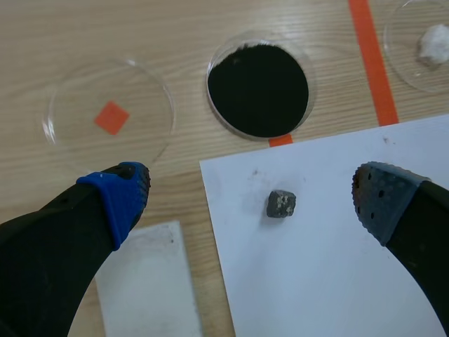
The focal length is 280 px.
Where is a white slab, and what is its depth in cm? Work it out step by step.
Location: (144, 281)
Edge pixels: (99, 297), (190, 278)
Apparent span = √((190 − 99)² + (297 − 278)²) = 93 px
Real span ≈ 6.0 cm
Distance = focal length × real span / apparent span = 280 × 6.0 / 93 = 18.1 cm
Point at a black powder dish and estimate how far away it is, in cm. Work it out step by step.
Location: (257, 88)
Edge pixels: (232, 52), (288, 133)
Apparent span = √((288 − 232)² + (133 − 52)²) = 98 px
Real span ≈ 8.0 cm
Distance = focal length × real span / apparent span = 280 × 8.0 / 98 = 22.9 cm
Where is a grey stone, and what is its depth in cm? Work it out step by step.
Location: (281, 205)
Edge pixels: (268, 203), (295, 205)
Apparent span = √((295 − 268)² + (205 − 203)²) = 27 px
Real span ≈ 2.0 cm
Distance = focal length × real span / apparent span = 280 × 2.0 / 27 = 20.7 cm
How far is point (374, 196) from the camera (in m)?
0.096
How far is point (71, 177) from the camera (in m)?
0.196
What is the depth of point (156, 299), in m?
0.183
